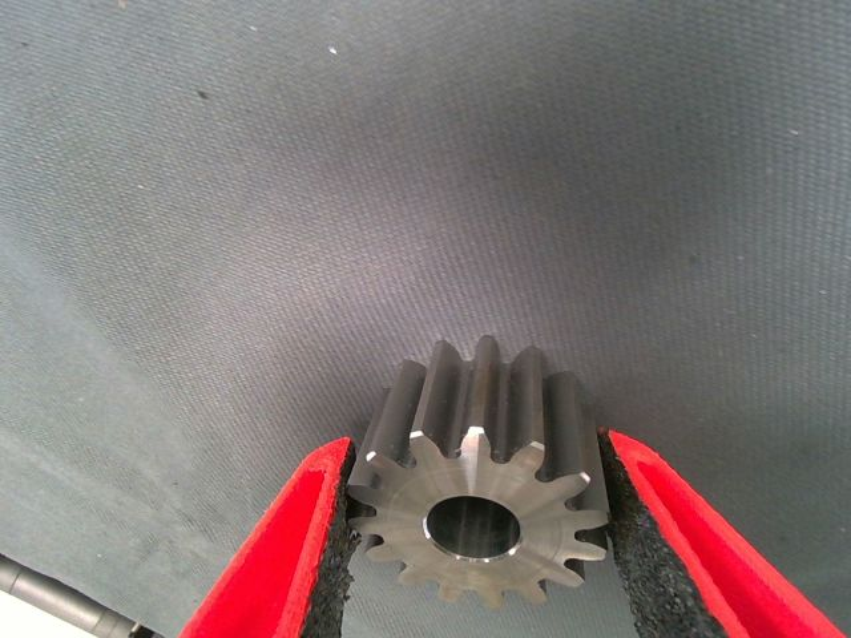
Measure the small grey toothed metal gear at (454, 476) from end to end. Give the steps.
Physical size ≈ 4.0 cm
Opposite edges: (349, 488), (598, 460)
Apparent size = √((598 - 349)² + (488 - 460)²) = 251 px
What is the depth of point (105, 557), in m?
0.146
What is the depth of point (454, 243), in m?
0.080
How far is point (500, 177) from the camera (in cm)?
7.4
